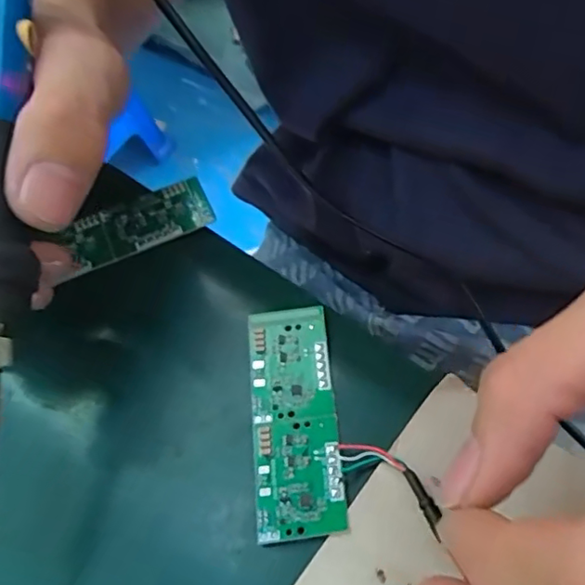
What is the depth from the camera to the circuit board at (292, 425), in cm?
17.8
